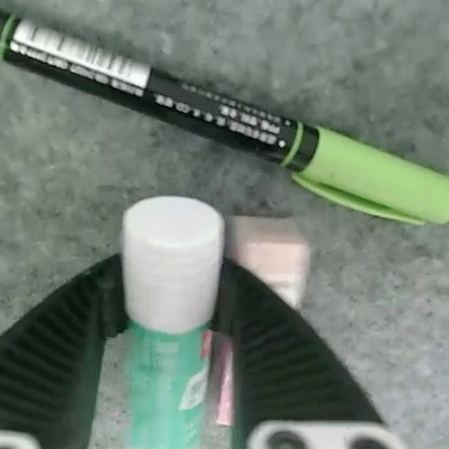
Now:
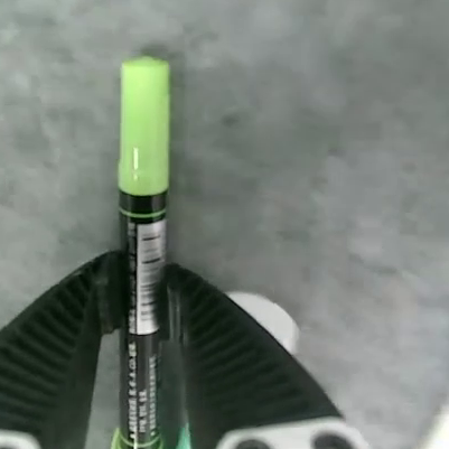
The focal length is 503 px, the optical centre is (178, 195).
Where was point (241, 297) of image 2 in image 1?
[294, 237]
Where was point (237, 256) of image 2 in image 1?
[306, 198]
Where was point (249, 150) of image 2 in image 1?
[362, 101]
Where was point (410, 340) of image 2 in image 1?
[411, 319]
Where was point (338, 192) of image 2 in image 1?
[416, 164]
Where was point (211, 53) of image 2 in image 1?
out of view
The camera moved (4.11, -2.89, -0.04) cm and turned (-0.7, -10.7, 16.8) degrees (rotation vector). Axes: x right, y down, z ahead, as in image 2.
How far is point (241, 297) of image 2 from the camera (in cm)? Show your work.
Same point in image 1: (294, 237)
Lens distortion: small
Without the rotation = (294, 237) rotated by (0.7, 10.7, -16.8) degrees = (404, 182)
Parallax in x = 404 - 241 = 163 px
Pixels from centre = 404 - 178 = 226 px
Depth = (focal length × move right - pixels from centre × move ahead) / parallax = (503 × 4.11 - 226 × (-0.04)) / 163 = (2067.33 - (-9.04)) / 163 = 2076.37 / 163 = 12.7 cm
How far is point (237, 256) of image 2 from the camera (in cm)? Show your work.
Same point in image 1: (306, 198)
Lens distortion: small
Without the rotation = (306, 198) rotated by (0.7, 10.7, -16.8) degrees = (405, 138)
Parallax in x = 405 - 237 = 168 px
Pixels from centre = 405 - 178 = 227 px
Depth = (focal length × move right - pixels from centre × move ahead) / parallax = (503 × 4.11 - 227 × (-0.04)) / 168 = (2067.33 - (-9.08)) / 168 = 2076.41 / 168 = 12.4 cm
